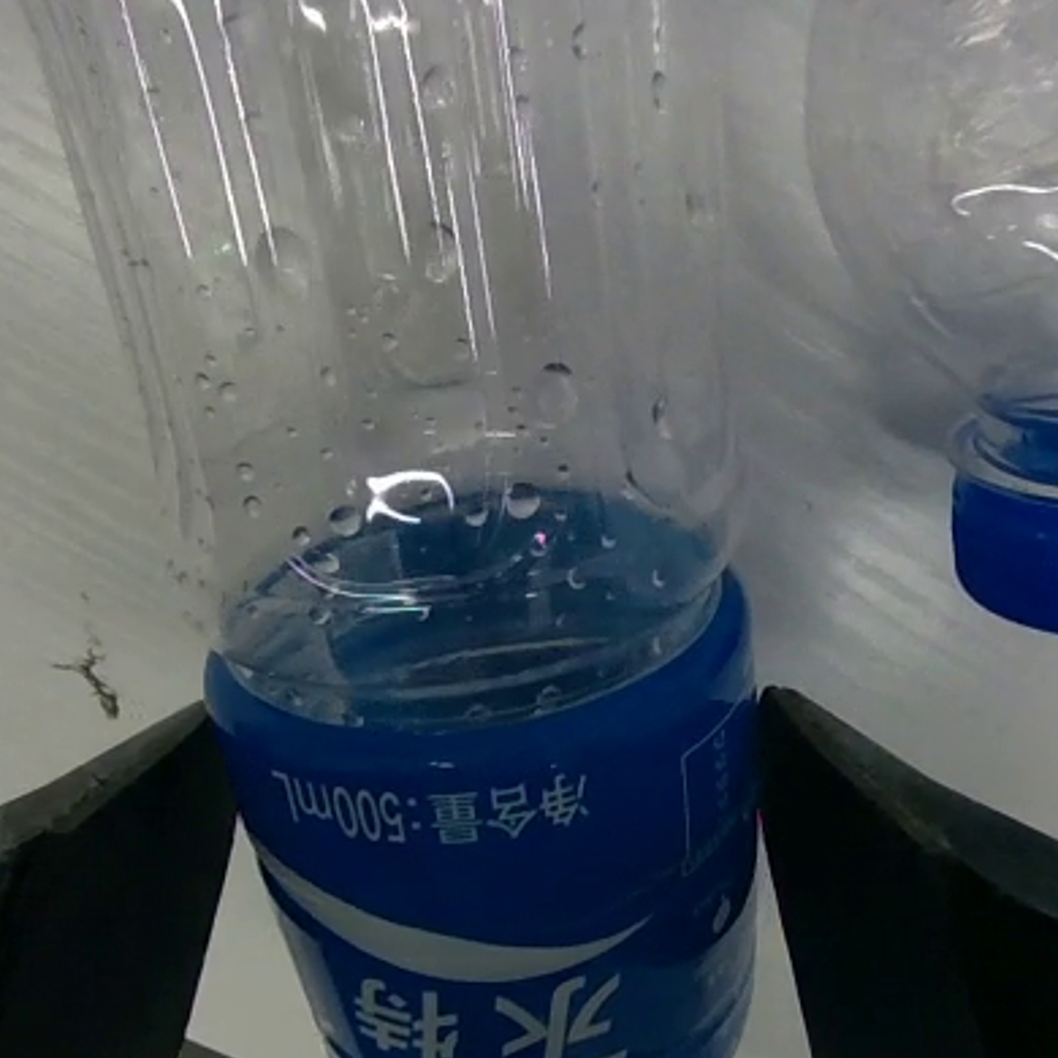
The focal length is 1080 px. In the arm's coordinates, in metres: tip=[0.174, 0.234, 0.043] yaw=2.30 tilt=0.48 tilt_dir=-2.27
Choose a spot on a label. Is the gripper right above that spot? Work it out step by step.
Label: pixel (514, 907)
Where the gripper would land: (496, 716)
Offset right in the image ≈ 0.007 m
Offset up in the image ≈ 0.003 m
Image right, in the arm's axes = (cos(yaw), sin(yaw)) = (cos(2.30), sin(2.30)) = (-0.666, 0.746)
Image up, in the arm's axes = (-sin(yaw), cos(yaw)) = (-0.746, -0.666)
Move = offset right · image right + offset up · image up = 0.007 · (-0.666, 0.746) + 0.003 · (-0.746, -0.666) = (-0.007, 0.003) m
Goal = tip + move = (0.174, 0.234) + (-0.007, 0.003) = (0.167, 0.237) m
Length of the move = √((-0.007)² + 0.003²) = 0.008 m
Lined up (within 0.02 m)? 0.008 < 0.02, so yes
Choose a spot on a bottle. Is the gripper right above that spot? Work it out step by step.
Bottle: pixel (394, 161)
Where the gripper would land: (496, 716)
Offset right in the image ≈ -0.011 m
Offset up in the image ≈ 0.072 m
Image right, in the arm's axes = (cos(yaw), sin(yaw)) = (cos(2.30), sin(2.30)) = (-0.666, 0.746)
Image up, in the arm's axes = (-sin(yaw), cos(yaw)) = (-0.746, -0.666)
Move = offset right · image right + offset up · image up = -0.011 · (-0.666, 0.746) + 0.072 · (-0.746, -0.666) = (-0.046, -0.056) m
Goal = tip + move = (0.174, 0.234) + (-0.046, -0.056) = (0.128, 0.178) m
Length of the move = √((-0.046)² + (-0.056)²) = 0.072 m
Lined up (within 0.02 m)? 0.072 ≥ 0.02, so no
